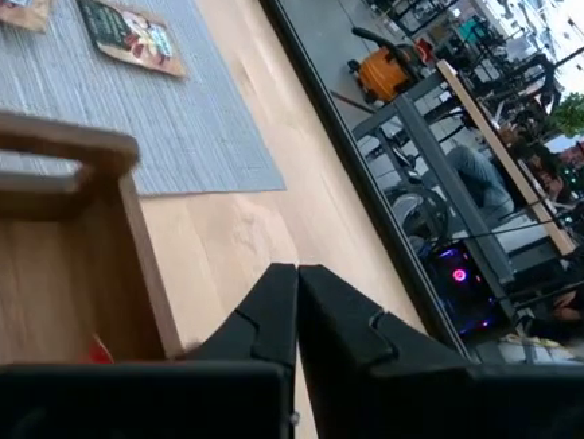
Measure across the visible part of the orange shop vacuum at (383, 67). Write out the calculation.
Actual size: about 64.4 cm
Edges: (347, 63), (419, 72)
Size in the image = sqrt((419 - 347)^2 + (72 - 63)^2) = 73 px
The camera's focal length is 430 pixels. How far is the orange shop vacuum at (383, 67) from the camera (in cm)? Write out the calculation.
Distance from the camera = focal length * actual size / size in the image = 430 * 64.4 / 73 = 379.3 cm
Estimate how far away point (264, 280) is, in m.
0.090
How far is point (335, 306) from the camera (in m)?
0.076
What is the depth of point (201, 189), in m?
0.279
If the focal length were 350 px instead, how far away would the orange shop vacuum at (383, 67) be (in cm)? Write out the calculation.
Distance from the camera = focal length * actual size / size in the image = 350 * 64.4 / 73 = 308.8 cm
